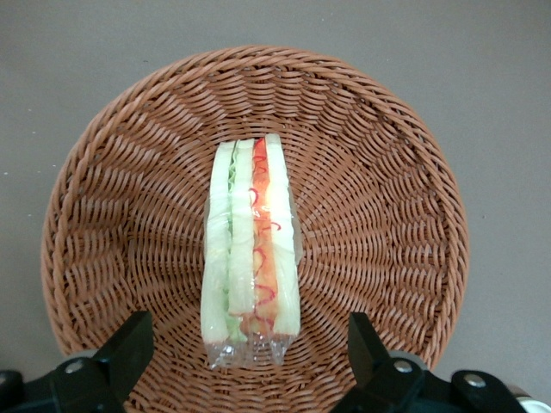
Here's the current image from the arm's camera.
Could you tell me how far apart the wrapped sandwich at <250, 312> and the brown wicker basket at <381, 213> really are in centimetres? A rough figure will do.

Around 16 centimetres.

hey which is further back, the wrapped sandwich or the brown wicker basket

The brown wicker basket, it's more distant.

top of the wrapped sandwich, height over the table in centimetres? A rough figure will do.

It reaches 13 centimetres.

